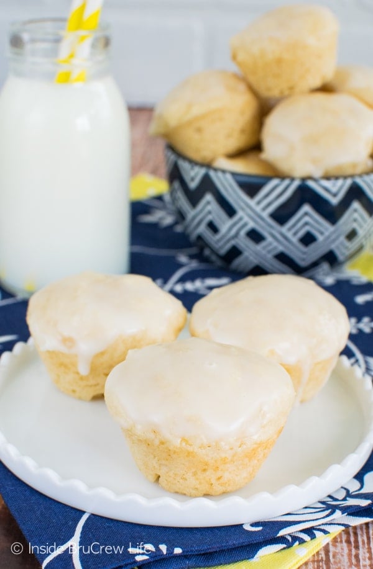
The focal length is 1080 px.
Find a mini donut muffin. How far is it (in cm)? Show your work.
Pixel: (198, 412)
Endpoints: (105, 399), (284, 424)
Apparent size = sqrt((284 - 105)**2 + (424 - 399)**2) = 181 px
Real size ~ 5.5 cm
Distance = focal length * real size / apparent size = 1080 * 5.5 / 181 = 32.8 cm
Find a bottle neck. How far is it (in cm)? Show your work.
Pixel: (58, 52)
Endpoints: (9, 47), (109, 58)
Apparent size = sqrt((109 - 9)**2 + (58 - 47)**2) = 101 px
Real size ~ 4.0 cm
Distance = focal length * real size / apparent size = 1080 * 4.0 / 101 = 42.8 cm
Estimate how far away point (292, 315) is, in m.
0.378
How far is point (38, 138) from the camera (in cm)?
43.7
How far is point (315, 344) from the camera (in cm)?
37.4
